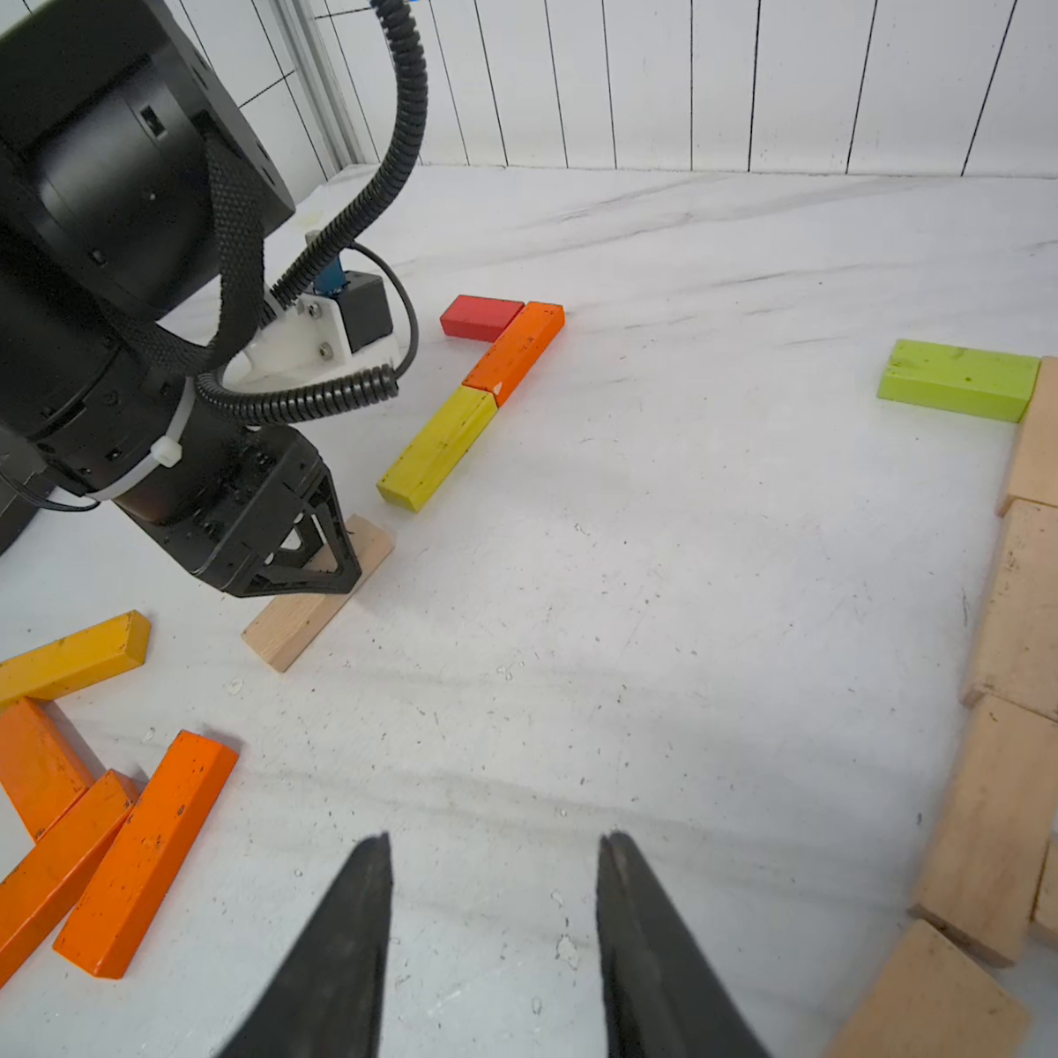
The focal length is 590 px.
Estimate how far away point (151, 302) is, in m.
0.187
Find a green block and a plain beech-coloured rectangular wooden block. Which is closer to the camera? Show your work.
Green block: pixel (936, 376), depth: about 29.5 cm
Plain beech-coloured rectangular wooden block: pixel (1042, 589), depth: about 22.2 cm
Comparison: 22.2 < 29.5
Answer: plain beech-coloured rectangular wooden block
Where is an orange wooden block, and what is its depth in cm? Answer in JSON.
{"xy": [537, 324], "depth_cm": 41.0}
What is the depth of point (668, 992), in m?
0.064
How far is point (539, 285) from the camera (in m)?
0.469
